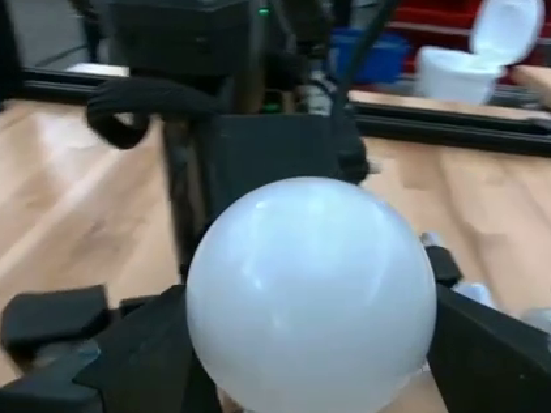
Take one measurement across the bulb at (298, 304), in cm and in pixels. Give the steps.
True size: about 5.5 cm
Edge pixels: (214, 224), (395, 397)
Size in pixels = sqrt((395 - 214)^2 + (397 - 224)^2) = 250 px
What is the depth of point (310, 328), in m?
0.082
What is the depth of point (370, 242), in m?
0.089
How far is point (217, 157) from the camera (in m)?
0.135
